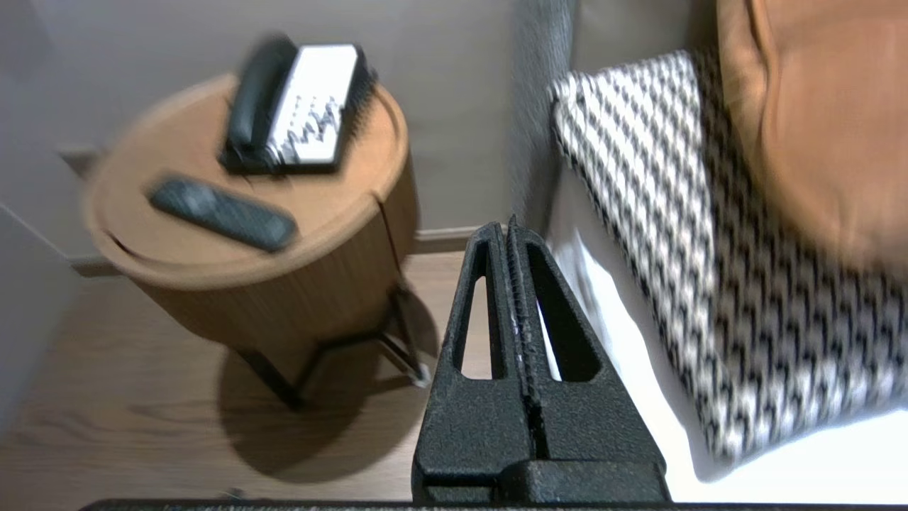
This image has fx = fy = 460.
Input: If you push the long black TV remote control toward the centre of the photo, on which side of it are you, left or right?
A) right B) left
Output: B
Input: Which way should a virtual pan shift the view, left or right, so that the long black TV remote control drifts toward the centre?
A) right B) left
Output: B
